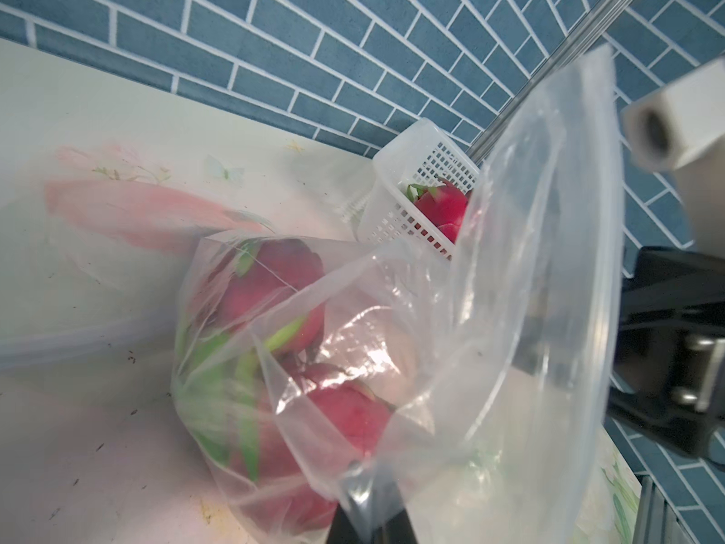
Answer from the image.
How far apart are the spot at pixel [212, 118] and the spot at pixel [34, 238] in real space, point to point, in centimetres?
24.2cm or so.
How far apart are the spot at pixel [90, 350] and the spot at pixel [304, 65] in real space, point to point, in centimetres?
42.0cm or so.
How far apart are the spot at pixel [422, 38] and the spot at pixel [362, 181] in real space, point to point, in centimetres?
22.0cm or so.
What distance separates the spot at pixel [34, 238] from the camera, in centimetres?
Depth: 21.6cm.
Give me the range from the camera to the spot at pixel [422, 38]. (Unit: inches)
It's roughly 19.5in from the lens.
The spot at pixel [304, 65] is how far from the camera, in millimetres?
It's 453mm away.
